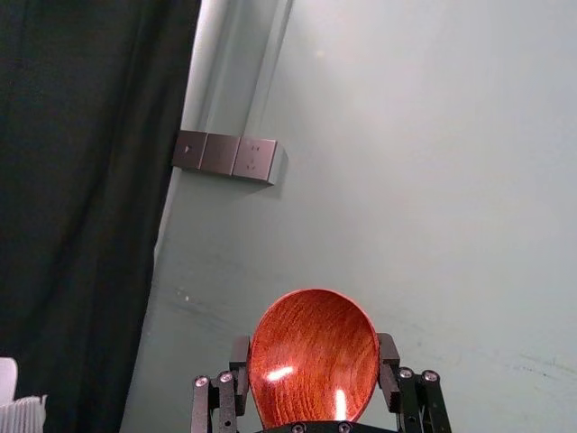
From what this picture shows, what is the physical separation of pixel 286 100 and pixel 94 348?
27.50 inches

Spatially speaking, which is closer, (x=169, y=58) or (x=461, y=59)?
(x=461, y=59)

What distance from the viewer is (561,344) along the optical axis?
53.3 cm

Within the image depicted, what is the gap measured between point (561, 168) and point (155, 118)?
2.573ft

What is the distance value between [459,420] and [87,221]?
2.616ft

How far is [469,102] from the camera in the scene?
62.2cm

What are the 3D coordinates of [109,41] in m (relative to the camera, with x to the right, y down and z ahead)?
(-0.361, -0.355, 0.712)

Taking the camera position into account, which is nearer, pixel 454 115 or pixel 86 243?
pixel 454 115

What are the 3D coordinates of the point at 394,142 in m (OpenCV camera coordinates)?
(0.200, -0.142, 0.667)

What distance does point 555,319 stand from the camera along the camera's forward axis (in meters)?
0.539

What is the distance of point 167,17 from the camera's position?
2.565 feet

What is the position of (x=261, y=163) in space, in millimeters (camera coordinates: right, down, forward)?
(-53, -110, 728)

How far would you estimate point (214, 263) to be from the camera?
794 millimetres

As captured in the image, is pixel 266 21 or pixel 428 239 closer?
pixel 428 239

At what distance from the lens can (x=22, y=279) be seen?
0.690m

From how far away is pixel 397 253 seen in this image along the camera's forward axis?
0.642 metres

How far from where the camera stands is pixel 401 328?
62.3 centimetres

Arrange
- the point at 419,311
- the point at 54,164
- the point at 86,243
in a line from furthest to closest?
the point at 86,243
the point at 54,164
the point at 419,311

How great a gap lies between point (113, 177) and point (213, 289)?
328 millimetres

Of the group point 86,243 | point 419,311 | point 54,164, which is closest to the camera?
point 419,311

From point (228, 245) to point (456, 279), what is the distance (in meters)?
0.458

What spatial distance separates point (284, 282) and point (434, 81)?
0.477m

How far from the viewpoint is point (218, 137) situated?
0.780 m
